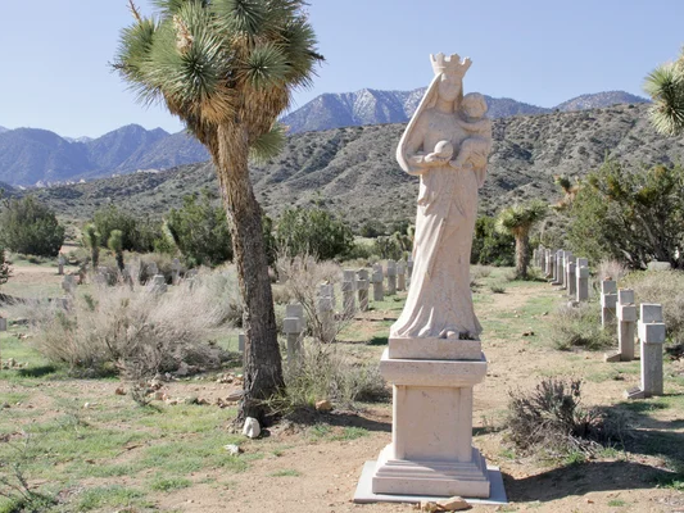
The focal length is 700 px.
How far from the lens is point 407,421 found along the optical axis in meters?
5.28

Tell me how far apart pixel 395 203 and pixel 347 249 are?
21.7 metres

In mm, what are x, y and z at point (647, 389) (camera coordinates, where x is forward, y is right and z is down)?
(7999, 3521, 1531)

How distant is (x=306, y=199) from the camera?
50.8 meters

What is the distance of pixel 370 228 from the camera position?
131 ft

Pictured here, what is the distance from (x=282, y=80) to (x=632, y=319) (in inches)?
234

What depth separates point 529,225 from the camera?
23711 mm

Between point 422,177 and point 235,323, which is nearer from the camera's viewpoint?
point 422,177

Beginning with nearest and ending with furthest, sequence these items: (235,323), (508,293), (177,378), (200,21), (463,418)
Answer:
1. (463,418)
2. (200,21)
3. (177,378)
4. (235,323)
5. (508,293)

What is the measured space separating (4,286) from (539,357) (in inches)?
717

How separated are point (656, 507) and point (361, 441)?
9.57 ft

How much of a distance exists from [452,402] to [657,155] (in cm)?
4813

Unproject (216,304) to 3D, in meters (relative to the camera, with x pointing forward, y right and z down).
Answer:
(13.28, -2.39, 0.91)

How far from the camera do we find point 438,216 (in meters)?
5.35

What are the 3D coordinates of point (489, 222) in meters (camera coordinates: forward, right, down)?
(30.38, 6.44, -1.48)

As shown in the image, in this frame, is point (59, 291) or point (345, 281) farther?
point (59, 291)

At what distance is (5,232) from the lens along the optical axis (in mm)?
34450

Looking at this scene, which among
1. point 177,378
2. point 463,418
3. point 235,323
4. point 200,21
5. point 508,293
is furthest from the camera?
point 508,293

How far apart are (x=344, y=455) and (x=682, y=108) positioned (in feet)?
36.2

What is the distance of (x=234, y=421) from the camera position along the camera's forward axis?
7.38m

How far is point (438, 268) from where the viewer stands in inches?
212

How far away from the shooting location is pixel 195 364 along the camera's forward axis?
1072cm

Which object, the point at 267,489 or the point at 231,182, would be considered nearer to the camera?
the point at 267,489
